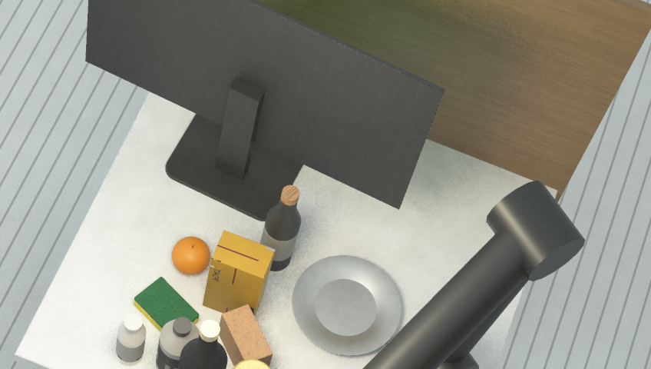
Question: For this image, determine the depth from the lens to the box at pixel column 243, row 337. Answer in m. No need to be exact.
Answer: 3.0 m.

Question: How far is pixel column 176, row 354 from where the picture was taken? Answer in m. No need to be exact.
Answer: 2.9 m.

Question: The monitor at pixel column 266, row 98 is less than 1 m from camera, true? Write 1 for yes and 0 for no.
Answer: 0

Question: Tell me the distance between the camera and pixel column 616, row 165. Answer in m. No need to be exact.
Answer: 4.2 m.

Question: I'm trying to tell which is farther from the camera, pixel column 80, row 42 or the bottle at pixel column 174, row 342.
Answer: Pixel column 80, row 42.

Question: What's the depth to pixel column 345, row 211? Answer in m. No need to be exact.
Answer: 3.2 m.

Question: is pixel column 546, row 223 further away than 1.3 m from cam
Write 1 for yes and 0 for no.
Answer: 1

